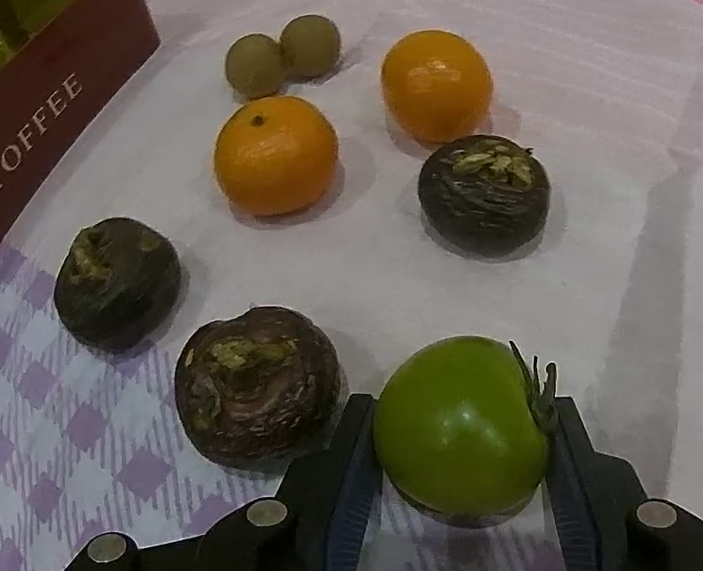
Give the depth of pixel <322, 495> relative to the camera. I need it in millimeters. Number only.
84
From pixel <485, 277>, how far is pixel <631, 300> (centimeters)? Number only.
4.0
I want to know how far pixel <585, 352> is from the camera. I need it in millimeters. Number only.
126
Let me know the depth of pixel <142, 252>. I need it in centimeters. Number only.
14.2
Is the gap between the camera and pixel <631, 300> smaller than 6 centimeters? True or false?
False.
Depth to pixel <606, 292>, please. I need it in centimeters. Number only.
13.3
